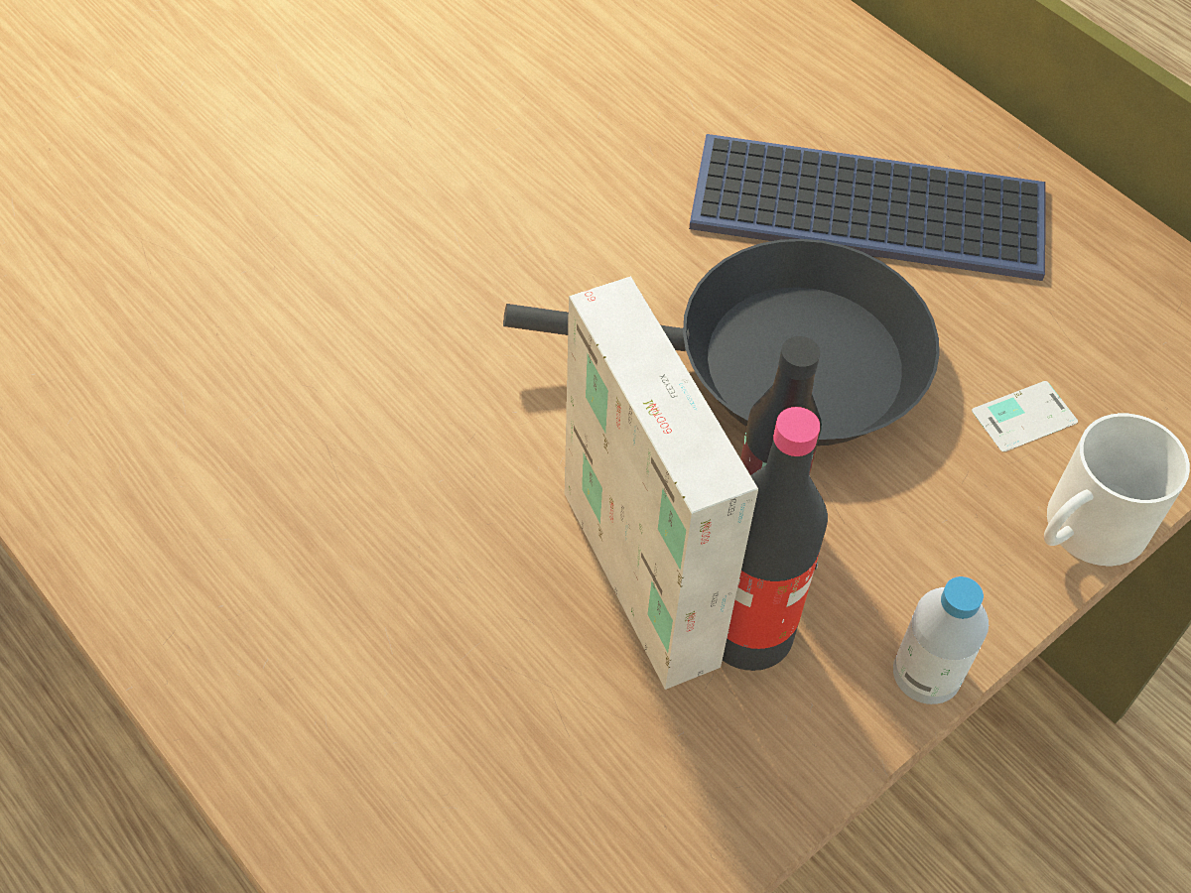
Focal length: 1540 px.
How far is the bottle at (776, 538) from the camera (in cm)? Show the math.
Physical size ≈ 5.5 cm
Edge pixels: (748, 534), (820, 545)
Size in the image = sqrt((820 - 748)^2 + (545 - 534)^2) = 73 px
Distance = focal length * physical size / size in the image = 1540 * 5.5 / 73 = 116.0 cm
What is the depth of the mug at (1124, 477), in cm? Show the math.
Physical size ≈ 13.5 cm
Edge pixels: (1083, 560), (1153, 420)
Size in the image = sqrt((1153 - 1083)^2 + (560 - 420)^2) = 157 px
Distance = focal length * physical size / size in the image = 1540 * 13.5 / 157 = 132.4 cm
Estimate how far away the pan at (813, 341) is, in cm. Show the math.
Physical size ≈ 22.9 cm
Edge pixels: (734, 254), (889, 424)
Size in the image = sqrt((889 - 734)^2 + (424 - 254)^2) = 230 px
Distance = focal length * physical size / size in the image = 1540 * 22.9 / 230 = 153.3 cm
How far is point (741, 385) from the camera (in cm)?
145.0
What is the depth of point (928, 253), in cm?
153.9
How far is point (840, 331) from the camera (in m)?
1.490
